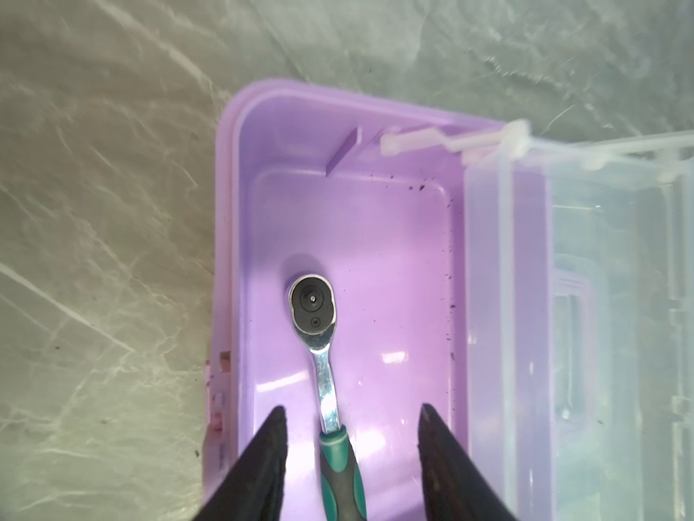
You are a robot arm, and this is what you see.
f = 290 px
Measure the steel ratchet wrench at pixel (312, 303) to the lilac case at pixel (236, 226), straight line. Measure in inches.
~2.8 inches

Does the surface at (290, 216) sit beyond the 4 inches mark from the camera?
Yes

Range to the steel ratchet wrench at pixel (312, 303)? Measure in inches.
~6.4 inches

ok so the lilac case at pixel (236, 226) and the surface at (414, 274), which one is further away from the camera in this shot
The surface at (414, 274)

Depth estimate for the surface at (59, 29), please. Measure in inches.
~5.7 inches

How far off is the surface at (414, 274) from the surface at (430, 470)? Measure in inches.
~5.1 inches

